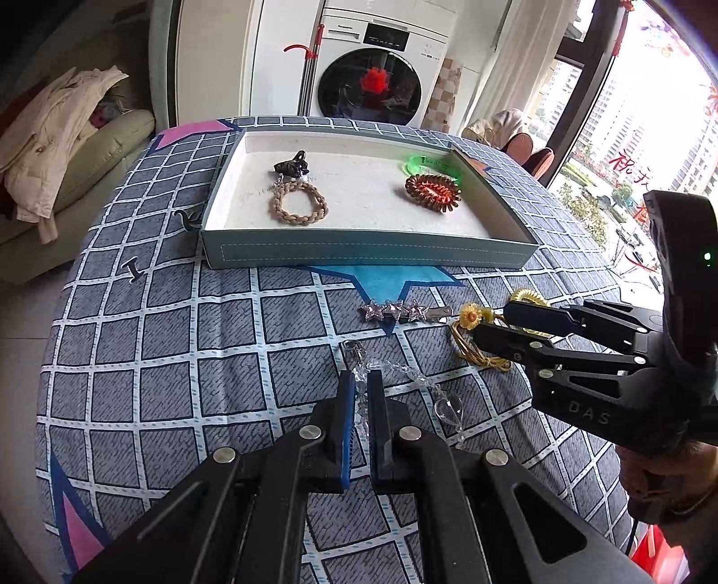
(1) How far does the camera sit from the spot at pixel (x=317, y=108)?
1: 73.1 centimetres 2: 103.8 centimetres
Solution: 2: 103.8 centimetres
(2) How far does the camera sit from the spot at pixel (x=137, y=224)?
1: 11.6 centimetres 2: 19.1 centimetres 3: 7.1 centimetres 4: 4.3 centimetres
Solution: 2: 19.1 centimetres
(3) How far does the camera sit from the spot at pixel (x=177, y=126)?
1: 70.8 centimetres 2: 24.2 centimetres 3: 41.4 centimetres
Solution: 1: 70.8 centimetres
